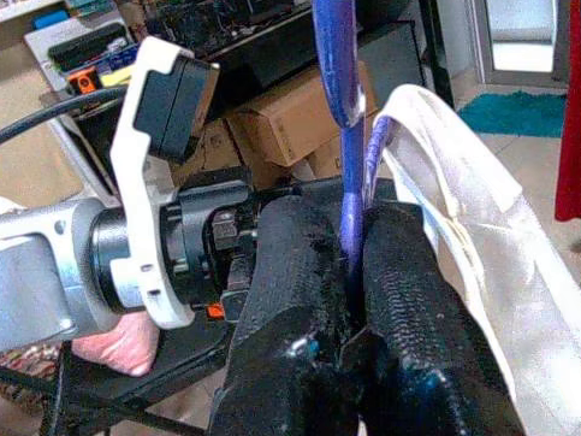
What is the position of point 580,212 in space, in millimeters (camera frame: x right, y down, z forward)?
(631, -11, 1021)

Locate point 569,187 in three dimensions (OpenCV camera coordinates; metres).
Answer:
(0.597, -0.065, 1.002)

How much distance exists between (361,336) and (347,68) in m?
0.04

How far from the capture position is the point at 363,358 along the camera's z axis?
65 mm

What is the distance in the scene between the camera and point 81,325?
22.9 centimetres

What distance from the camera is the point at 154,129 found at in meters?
0.20

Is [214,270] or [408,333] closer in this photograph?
[408,333]

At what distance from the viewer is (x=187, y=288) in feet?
0.72

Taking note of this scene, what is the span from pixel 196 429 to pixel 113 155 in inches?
33.24

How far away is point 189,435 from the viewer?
36.37 inches

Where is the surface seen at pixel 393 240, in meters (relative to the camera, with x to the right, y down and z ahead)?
(0.017, 0.004, 0.080)

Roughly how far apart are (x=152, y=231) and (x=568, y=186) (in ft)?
3.38

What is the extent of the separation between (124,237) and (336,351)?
180 mm

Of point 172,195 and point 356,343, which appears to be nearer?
point 356,343

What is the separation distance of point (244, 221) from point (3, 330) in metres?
0.12

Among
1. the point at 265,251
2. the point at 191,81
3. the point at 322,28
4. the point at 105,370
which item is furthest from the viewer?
the point at 105,370

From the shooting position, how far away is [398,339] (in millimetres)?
62

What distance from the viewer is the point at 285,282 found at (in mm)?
69

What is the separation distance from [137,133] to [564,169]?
1.02 meters

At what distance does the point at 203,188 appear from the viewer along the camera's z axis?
0.708 ft

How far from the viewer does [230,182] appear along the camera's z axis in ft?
0.71

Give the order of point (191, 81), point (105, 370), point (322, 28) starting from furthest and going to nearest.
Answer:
point (105, 370) > point (191, 81) > point (322, 28)
